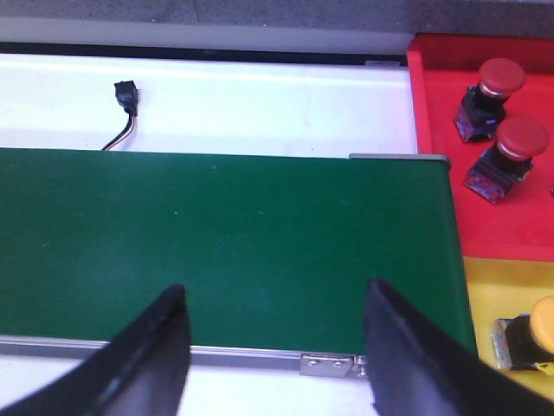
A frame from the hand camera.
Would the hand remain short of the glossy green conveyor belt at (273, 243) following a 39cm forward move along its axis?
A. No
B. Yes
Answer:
A
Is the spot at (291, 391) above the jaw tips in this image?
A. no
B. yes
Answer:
A
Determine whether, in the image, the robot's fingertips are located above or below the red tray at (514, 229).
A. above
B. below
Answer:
B
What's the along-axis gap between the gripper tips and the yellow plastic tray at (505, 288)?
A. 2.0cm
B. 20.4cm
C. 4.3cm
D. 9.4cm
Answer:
B
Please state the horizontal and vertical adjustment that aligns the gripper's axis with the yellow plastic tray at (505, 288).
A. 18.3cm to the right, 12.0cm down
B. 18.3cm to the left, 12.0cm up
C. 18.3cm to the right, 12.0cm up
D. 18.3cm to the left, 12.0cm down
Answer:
A
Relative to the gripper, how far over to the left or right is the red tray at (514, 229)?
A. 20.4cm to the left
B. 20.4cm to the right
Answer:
B
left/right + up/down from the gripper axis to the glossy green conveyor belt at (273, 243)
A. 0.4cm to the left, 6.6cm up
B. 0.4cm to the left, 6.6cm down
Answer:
B
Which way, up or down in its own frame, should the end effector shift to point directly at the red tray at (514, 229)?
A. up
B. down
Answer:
B
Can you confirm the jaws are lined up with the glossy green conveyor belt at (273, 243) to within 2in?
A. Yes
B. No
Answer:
B
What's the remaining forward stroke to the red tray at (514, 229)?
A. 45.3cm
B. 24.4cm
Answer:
B
